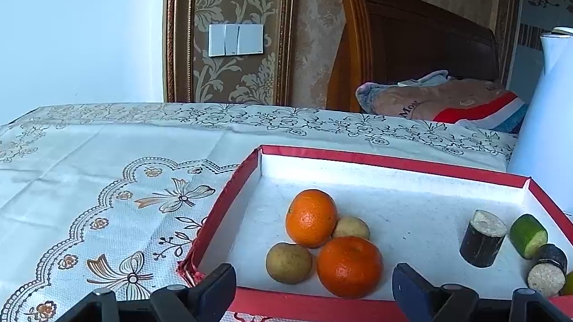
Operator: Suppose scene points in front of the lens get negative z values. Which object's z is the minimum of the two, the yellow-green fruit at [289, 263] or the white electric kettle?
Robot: the white electric kettle
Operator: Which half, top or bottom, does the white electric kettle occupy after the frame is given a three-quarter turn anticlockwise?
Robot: bottom
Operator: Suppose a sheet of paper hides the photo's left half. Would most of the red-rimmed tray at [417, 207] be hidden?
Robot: no
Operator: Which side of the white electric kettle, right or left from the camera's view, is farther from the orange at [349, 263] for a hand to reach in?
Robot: right
